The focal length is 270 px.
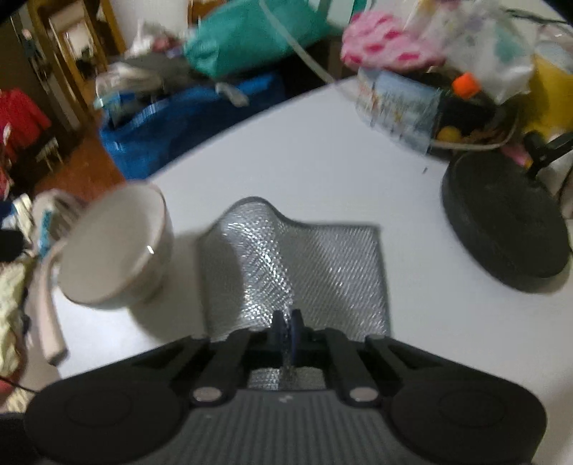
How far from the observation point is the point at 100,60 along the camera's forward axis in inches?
80.27

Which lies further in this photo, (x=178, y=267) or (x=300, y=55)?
(x=300, y=55)

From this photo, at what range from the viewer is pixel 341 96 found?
353 mm

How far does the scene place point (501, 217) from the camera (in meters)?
0.17

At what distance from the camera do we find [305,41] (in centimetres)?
39.7

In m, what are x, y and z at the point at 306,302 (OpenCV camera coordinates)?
(0.014, 0.037, 0.189)

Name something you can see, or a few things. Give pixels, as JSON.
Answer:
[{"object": "silvery mesh cloth", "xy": [322, 264]}]

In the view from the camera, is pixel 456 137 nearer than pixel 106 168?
Yes

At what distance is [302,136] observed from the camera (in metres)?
0.30

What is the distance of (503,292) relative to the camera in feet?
0.56

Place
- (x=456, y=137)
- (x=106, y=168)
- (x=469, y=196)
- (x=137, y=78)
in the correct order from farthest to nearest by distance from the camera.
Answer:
(x=106, y=168)
(x=137, y=78)
(x=456, y=137)
(x=469, y=196)

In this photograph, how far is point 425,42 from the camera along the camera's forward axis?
0.20 metres

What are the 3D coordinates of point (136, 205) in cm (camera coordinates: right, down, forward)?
(-13.4, -4.0, 20.7)

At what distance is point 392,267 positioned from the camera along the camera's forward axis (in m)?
0.20

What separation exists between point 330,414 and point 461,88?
0.28 metres

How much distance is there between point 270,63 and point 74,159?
266.0cm

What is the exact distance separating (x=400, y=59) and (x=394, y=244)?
19.6 cm

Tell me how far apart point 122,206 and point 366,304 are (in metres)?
0.22
